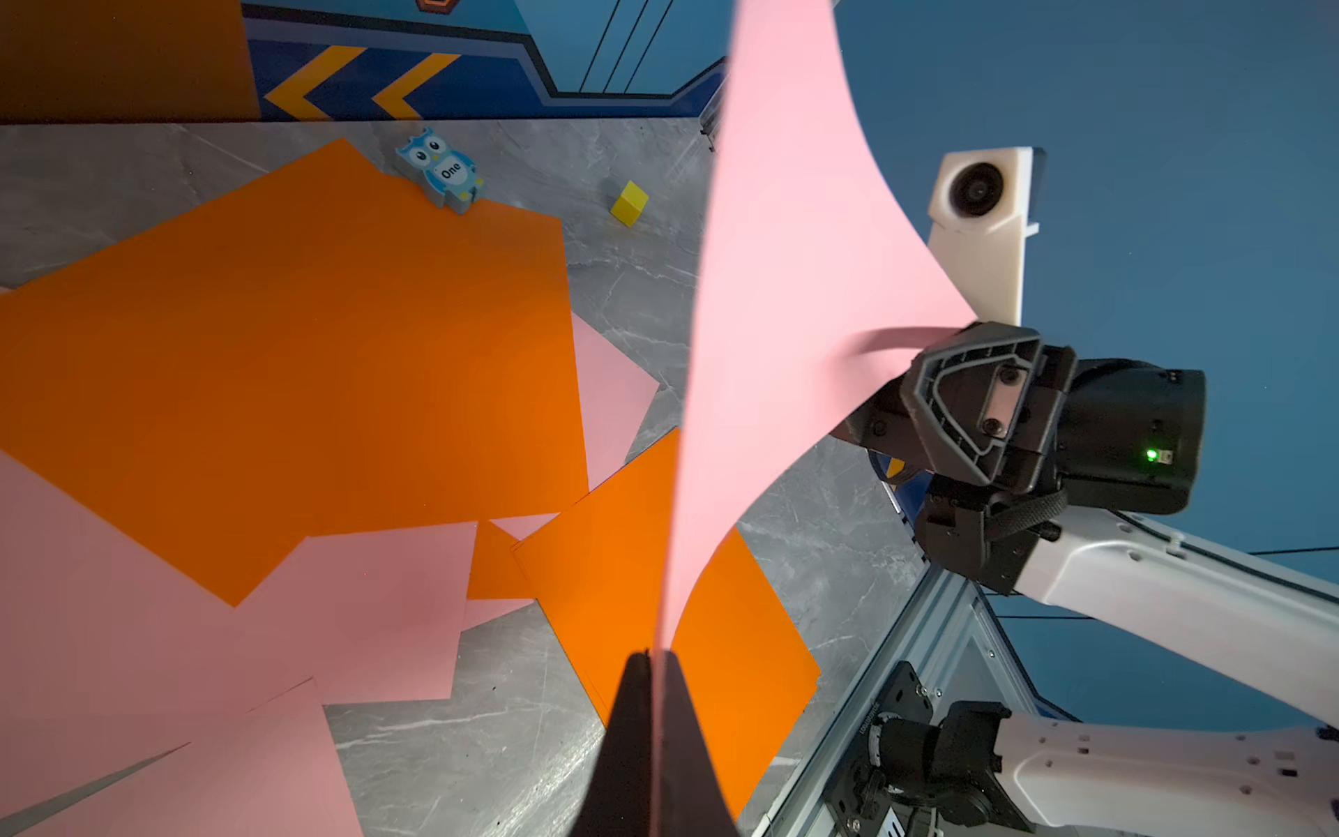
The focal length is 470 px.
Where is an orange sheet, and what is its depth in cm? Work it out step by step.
Pixel: (300, 367)
Opposite edges: (237, 191), (337, 533)
Size in pixels = sqrt((337 - 237)**2 + (533 - 191)**2) = 356 px
Real size ~ 25.8 cm
Distance = focal length * real size / size in pixels = 470 * 25.8 / 356 = 34.1 cm
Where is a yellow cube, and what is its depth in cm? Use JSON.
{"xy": [630, 204], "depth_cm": 53.7}
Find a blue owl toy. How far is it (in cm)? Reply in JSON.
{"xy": [448, 178], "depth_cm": 43.6}
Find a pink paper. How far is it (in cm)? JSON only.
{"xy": [258, 780], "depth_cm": 27.3}
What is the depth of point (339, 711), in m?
0.300
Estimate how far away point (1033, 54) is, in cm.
48.3
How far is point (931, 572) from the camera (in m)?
0.675
